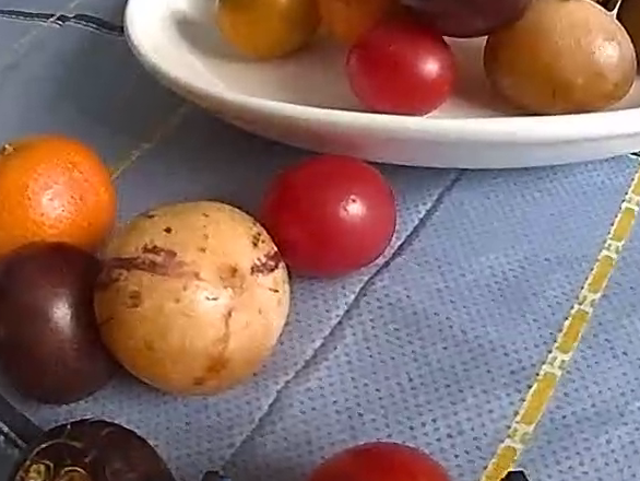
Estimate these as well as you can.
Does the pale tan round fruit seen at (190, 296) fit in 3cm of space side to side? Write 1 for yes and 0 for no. 0
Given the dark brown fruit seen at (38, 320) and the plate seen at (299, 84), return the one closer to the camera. the dark brown fruit
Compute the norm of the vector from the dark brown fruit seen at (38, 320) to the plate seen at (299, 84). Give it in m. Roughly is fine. 0.12m
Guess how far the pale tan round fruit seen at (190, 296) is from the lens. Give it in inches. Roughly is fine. 5in
